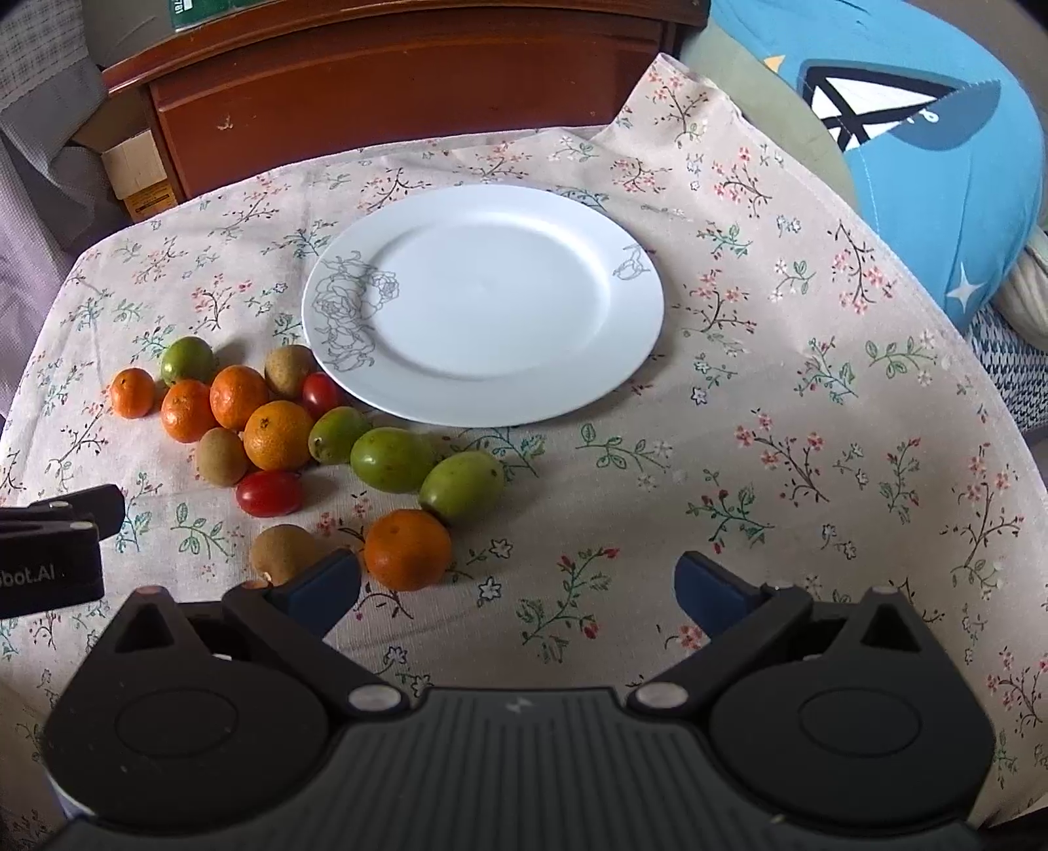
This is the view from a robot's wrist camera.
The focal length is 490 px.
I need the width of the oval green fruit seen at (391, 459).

3 cm

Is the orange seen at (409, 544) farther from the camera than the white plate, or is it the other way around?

The white plate

